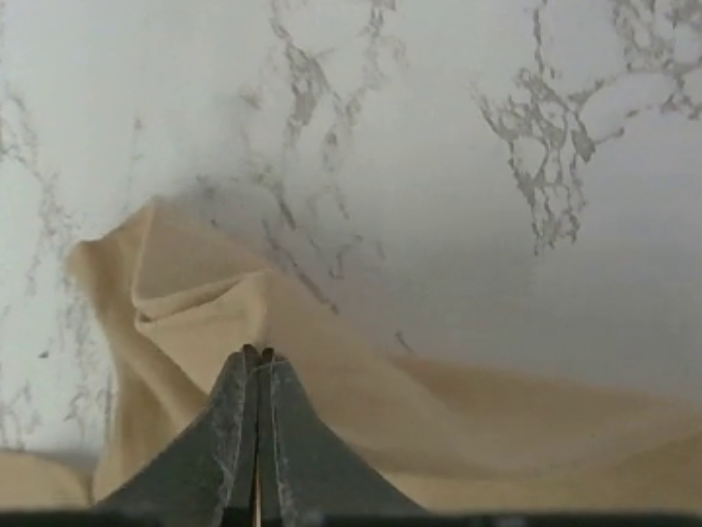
Operator: camera-to-spot at column 107, row 485 minus camera-to-spot at column 527, row 481? (Unit: centimeters) Digits only.
Robot: 5.7
Operator: camera-to-spot at column 100, row 364 minus camera-to-spot at column 652, row 65? (Unit: centimeters) Digits only.
Robot: 6.3
Operator: camera-to-spot at column 341, row 53 minus camera-to-spot at column 650, row 417? (Unit: centimeters) Digits only.
Robot: 5.6
Operator: From where this photo was taken, how far away is the spot at column 465, row 158? (Unit: centimeters) Digits only.
Robot: 22.5
Operator: Based on this photo, what's the distance between the spot at column 465, row 158 and the spot at column 652, row 65? (Unit: centimeters) Digits only.
Robot: 5.4
